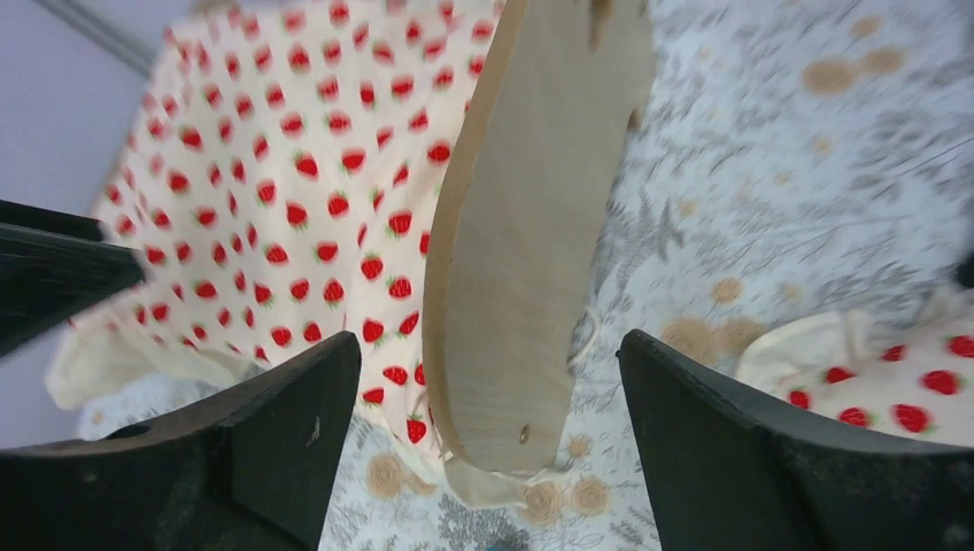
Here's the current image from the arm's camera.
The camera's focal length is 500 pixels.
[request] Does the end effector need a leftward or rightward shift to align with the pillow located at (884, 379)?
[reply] Right
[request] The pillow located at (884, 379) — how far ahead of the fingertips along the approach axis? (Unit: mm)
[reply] 65 mm
